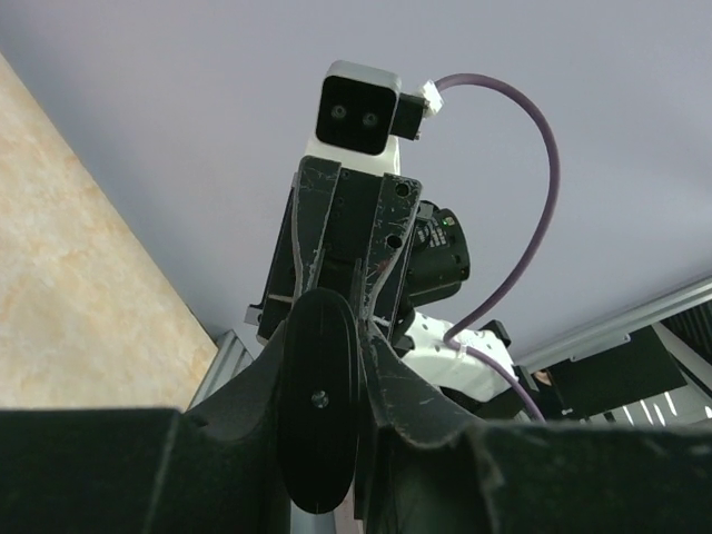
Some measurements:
Q1. Would the spot at (x=692, y=325) be farther from the viewpoint than the spot at (x=49, y=244)?
A1. Yes

Q2. Would the spot at (x=603, y=147) be farther from the viewpoint than the spot at (x=141, y=393)?
A2. Yes

Q3. Would the spot at (x=204, y=361) be farther from the viewpoint than the spot at (x=150, y=357)?
A3. Yes

Q4. Let me know the depth of the spot at (x=189, y=219). Give it in cm. Digits only.
A4. 78.1

Q5. Give an estimate of the distance between the spot at (x=49, y=244) and the spot at (x=141, y=393). Give it in cm. Digits only.
A5. 21.4

Q6. Straight-line distance, the spot at (x=204, y=361) to the spot at (x=692, y=325)? Give it in cm. Digits only.
A6. 427.3

